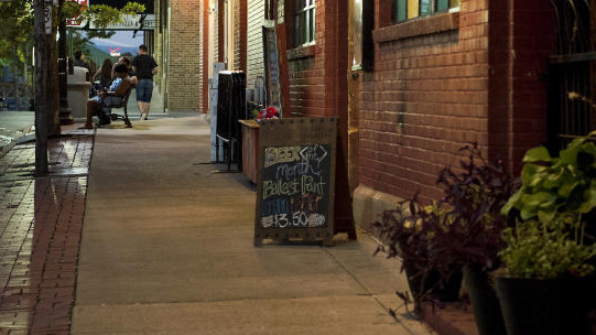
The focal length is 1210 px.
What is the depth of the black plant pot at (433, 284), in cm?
659.0
